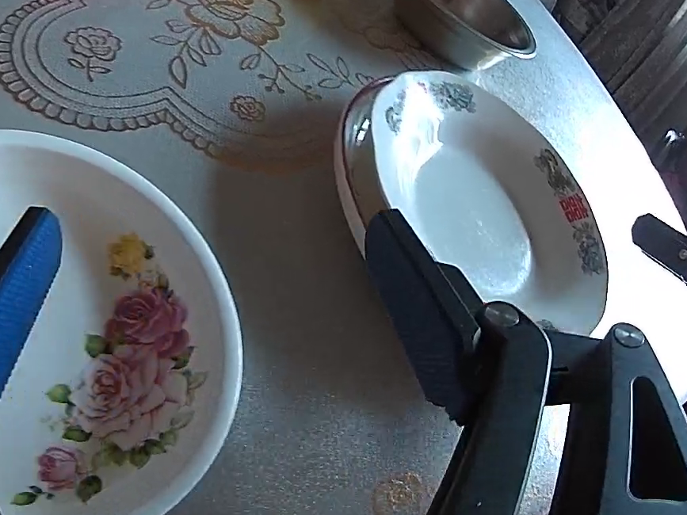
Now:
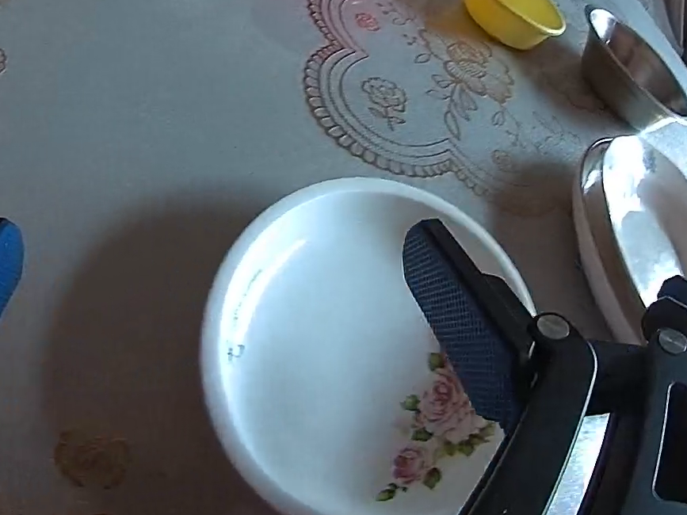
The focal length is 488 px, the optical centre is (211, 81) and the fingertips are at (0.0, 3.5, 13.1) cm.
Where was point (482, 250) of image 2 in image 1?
[155, 212]
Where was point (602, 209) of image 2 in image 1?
[368, 156]
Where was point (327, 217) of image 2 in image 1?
out of view
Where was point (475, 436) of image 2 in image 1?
[154, 443]
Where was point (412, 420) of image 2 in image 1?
[63, 414]
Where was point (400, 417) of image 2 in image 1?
[48, 409]
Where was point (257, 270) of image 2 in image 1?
out of view
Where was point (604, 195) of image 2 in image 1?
[372, 139]
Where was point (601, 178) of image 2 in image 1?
[371, 120]
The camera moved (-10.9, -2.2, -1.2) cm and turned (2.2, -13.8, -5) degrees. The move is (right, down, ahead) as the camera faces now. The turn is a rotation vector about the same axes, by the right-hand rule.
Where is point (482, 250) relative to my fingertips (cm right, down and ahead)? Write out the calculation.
Same point in image 1: (155, 212)
Lens distortion: too large to triangulate
Estimated depth ≈ 19.2 cm
Right of the camera ≈ 12.7 cm
Down from the camera ≈ 7.9 cm
From the fingertips = (right, down, depth) − fingertips = (12.7, 7.9, 19.2) − (0.0, 3.5, 13.1) = (12.7, 4.4, 6.1) cm
Between the fingers? no
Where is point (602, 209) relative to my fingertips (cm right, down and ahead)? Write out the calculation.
Same point in image 1: (368, 156)
Lens distortion: too large to triangulate
Estimated depth ≈ 21.2 cm
Right of the camera ≈ 23.2 cm
Down from the camera ≈ 7.6 cm
From the fingertips = (right, down, depth) − fingertips = (23.2, 7.6, 21.2) − (0.0, 3.5, 13.1) = (23.2, 4.1, 8.1) cm
Between the fingers? no
